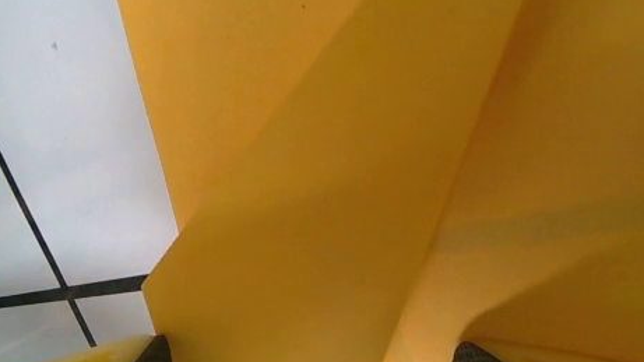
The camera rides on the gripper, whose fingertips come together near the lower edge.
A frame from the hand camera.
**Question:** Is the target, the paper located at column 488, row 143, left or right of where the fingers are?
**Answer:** The paper located at column 488, row 143? right.

